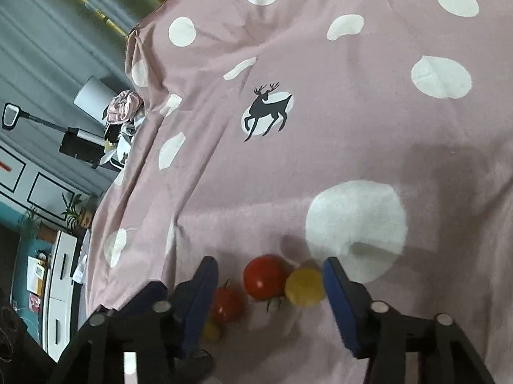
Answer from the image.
The camera's distance to the red tomato at <264, 276> comes out to 14.9 cm.
To grasp the red tomato at <264, 276>, the gripper must open about 3.0 cm.
